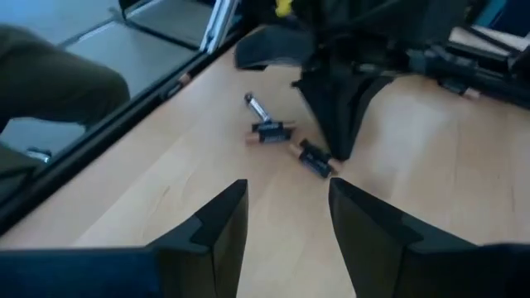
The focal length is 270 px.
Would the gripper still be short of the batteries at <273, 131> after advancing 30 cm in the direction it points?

no

